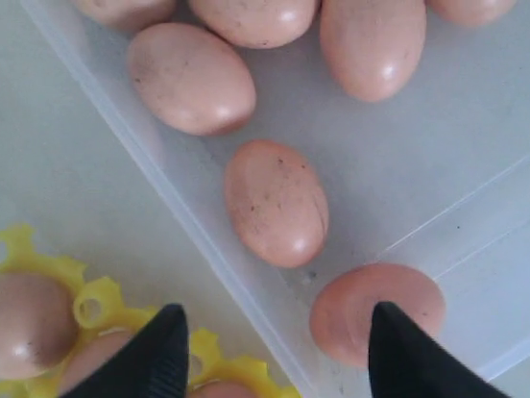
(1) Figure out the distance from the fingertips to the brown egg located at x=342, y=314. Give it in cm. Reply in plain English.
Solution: Approximately 8.1 cm.
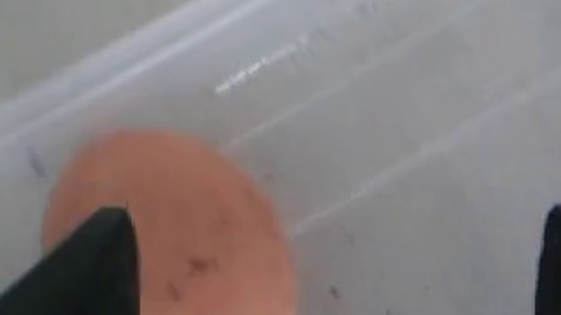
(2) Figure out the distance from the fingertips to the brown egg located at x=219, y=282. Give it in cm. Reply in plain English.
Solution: Approximately 3.2 cm.
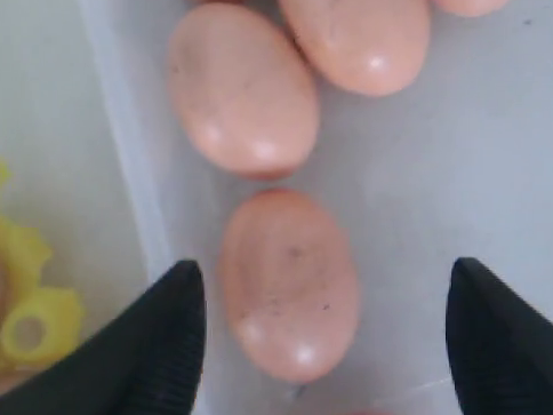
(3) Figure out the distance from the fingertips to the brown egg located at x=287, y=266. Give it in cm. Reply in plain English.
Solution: Approximately 4.1 cm.
